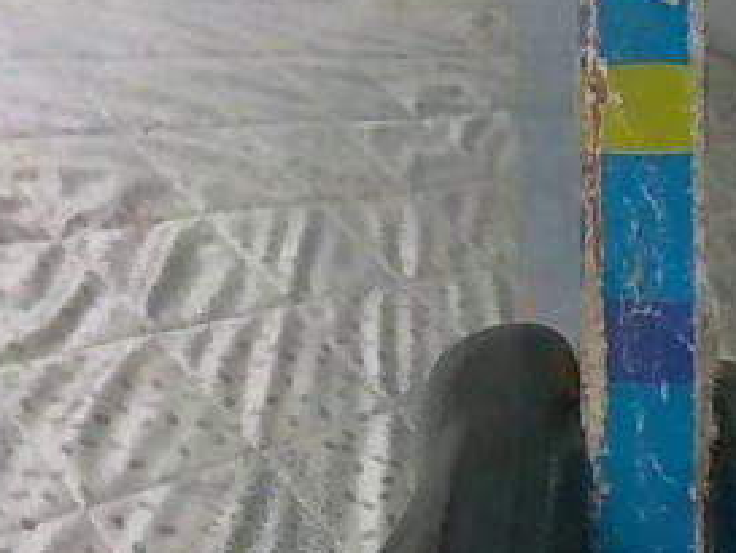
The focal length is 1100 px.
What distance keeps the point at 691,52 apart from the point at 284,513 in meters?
0.476

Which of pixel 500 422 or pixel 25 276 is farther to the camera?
pixel 25 276

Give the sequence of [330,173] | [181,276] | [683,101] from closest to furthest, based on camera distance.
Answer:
[683,101] → [181,276] → [330,173]

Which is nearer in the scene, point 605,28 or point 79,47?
point 605,28

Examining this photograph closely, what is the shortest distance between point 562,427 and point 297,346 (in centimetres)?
56.0

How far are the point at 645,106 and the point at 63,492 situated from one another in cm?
46.3

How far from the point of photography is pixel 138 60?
83.9 centimetres

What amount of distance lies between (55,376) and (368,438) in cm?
15.8

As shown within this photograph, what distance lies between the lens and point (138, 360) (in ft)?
1.924

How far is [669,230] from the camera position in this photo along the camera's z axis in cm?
7.5

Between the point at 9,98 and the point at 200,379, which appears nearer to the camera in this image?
the point at 200,379

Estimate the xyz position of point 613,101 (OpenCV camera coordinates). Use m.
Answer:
(0.018, -0.013, 0.079)

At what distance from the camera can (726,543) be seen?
0.068 meters

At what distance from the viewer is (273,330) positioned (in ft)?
2.098

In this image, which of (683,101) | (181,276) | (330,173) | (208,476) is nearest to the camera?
(683,101)

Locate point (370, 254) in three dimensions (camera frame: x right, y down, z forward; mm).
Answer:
(3, -14, 737)

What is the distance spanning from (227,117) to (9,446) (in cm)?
36.1

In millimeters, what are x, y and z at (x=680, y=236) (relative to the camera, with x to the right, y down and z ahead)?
(22, -3, 75)

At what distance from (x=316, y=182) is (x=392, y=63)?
0.241m

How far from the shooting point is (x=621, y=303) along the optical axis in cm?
7.5

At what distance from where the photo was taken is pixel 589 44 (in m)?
0.082

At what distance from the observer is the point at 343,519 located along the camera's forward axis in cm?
53.9

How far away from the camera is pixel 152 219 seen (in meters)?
0.689
